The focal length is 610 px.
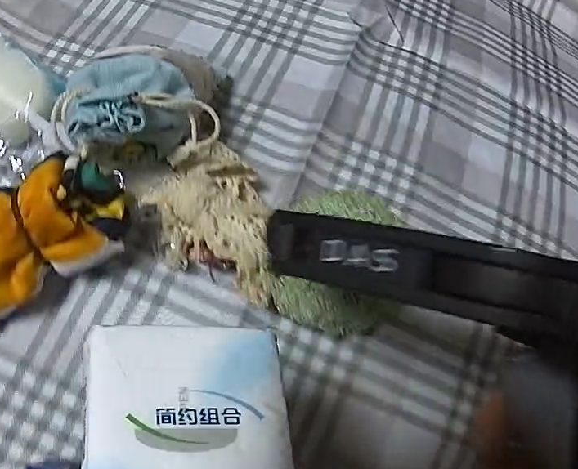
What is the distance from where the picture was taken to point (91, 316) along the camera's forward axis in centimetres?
25.9

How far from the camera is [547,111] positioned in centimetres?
39.9

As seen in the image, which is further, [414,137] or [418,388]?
[414,137]

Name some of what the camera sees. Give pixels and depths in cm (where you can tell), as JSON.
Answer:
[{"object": "plaid bedsheet", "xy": [433, 13], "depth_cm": 43.0}, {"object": "yellow cloth doll", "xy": [17, 250], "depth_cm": 22.7}, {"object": "white tissue pack", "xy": [188, 462], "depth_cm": 12.5}, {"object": "light blue drawstring pouch", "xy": [130, 104], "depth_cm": 23.2}, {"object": "green fuzzy ball", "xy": [331, 298]}]

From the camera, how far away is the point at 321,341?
10.88 inches

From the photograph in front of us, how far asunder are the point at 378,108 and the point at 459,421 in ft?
0.595

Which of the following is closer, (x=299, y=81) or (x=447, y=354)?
(x=447, y=354)

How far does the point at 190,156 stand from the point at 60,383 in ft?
0.385

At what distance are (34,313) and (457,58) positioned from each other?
1.024 ft

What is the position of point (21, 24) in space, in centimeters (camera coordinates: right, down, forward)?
(-15.9, -13.7, 34.1)

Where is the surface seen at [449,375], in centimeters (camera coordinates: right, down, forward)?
(7.7, 6.4, 28.0)

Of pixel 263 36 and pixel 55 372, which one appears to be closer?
pixel 55 372

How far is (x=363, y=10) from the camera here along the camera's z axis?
39.7 centimetres

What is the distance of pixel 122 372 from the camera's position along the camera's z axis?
5.37 inches

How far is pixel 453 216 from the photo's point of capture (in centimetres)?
32.6

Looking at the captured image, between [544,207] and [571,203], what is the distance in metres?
0.027

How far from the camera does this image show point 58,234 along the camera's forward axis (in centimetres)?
22.8

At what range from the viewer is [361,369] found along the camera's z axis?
0.895 feet
